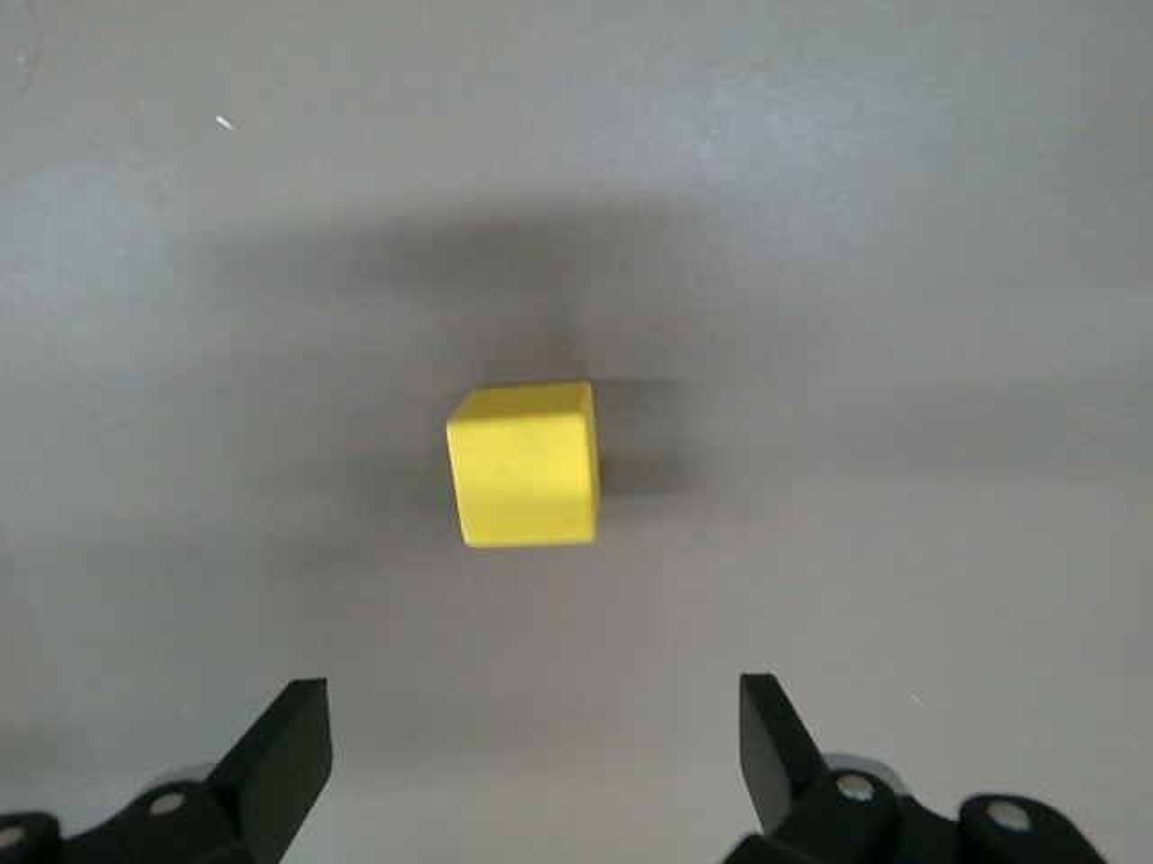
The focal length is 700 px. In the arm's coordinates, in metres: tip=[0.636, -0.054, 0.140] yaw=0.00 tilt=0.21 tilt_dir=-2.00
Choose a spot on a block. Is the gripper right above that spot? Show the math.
Block: pixel (526, 465)
Where the gripper would land: (570, 521)
Error right in the image ≈ -0.015 m
Error up in the image ≈ 0.022 m
Image right, in the arm's axes = (cos(yaw), sin(yaw)) = (cos(0.00), sin(0.00)) = (1.000, 0.000)
Image up, in the arm's axes = (-sin(yaw), cos(yaw)) = (0.000, 1.000)
Move = error right * image right + error up * image up = -0.015 * (1.000, 0.000) + 0.022 * (0.000, 1.000) = (-0.015, 0.022) m
New position = tip + move = (0.636, -0.054) + (-0.015, 0.022) = (0.621, -0.032) m
Distance to move = sqrt((-0.015)^2 + 0.022^2) = 0.027 m
Lined up (within 0.02 m)? 0.027 >= 0.02, so no
